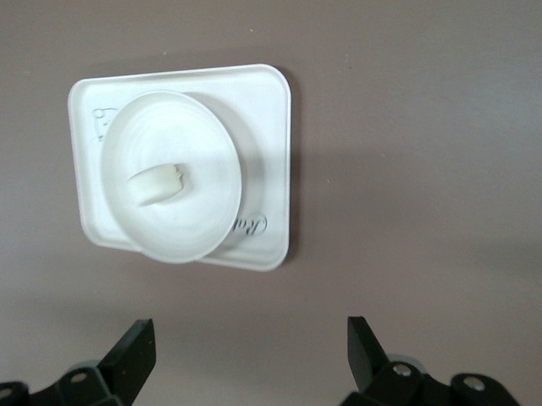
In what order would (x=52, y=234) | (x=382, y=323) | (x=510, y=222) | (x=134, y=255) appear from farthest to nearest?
(x=52, y=234) > (x=134, y=255) > (x=382, y=323) > (x=510, y=222)

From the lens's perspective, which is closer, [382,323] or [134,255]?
[382,323]

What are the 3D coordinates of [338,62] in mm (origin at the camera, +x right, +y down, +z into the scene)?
(63, -137, 314)

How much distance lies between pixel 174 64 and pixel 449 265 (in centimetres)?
36.4

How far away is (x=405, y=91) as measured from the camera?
298 mm

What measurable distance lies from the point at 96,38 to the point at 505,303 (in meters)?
0.542

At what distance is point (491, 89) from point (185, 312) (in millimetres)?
420

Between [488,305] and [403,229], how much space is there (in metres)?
0.104

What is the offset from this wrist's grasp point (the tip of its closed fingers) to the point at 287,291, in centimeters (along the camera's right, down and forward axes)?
(2.7, 4.1, 21.5)

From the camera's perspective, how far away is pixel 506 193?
28.5 cm

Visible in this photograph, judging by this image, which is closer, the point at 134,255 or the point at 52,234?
the point at 134,255

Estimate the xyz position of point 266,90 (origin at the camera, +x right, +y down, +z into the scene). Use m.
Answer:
(-0.007, -0.119, 0.341)

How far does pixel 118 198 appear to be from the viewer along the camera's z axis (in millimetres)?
435

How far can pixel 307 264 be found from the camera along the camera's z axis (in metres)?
0.364

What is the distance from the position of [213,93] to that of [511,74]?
0.920ft

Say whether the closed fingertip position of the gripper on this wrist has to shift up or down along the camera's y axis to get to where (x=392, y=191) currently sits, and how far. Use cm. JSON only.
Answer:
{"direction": "up", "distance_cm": 7.2}

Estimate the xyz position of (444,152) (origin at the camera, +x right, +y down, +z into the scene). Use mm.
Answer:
(156, -47, 296)

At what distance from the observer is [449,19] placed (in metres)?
0.277

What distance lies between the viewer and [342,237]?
0.345 m

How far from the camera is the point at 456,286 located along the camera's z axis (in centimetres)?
31.3

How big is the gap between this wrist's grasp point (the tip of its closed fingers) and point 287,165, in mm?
212

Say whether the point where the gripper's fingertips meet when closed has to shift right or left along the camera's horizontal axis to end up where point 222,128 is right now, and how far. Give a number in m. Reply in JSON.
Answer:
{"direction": "left", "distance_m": 0.046}

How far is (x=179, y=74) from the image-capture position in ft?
1.230

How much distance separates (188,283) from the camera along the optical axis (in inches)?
16.86

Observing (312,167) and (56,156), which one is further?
(56,156)

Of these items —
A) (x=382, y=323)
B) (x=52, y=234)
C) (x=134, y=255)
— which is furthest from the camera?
(x=52, y=234)

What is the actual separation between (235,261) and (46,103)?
1.175ft
